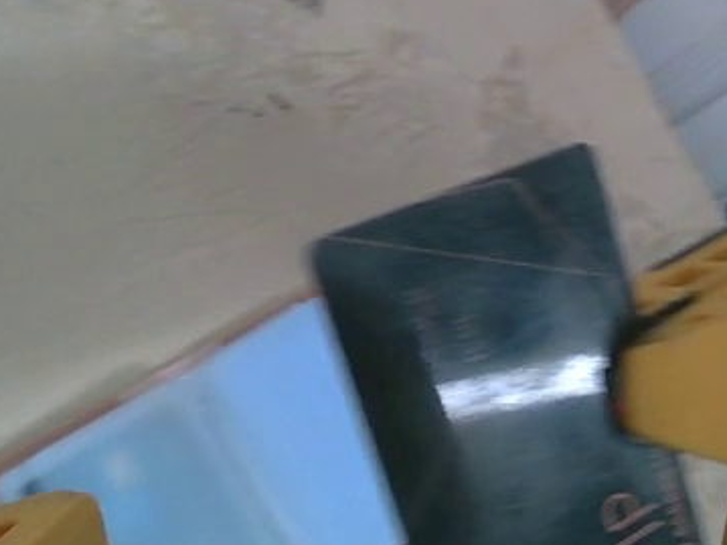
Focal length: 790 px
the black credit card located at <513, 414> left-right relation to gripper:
right
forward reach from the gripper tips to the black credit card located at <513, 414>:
3.2 cm
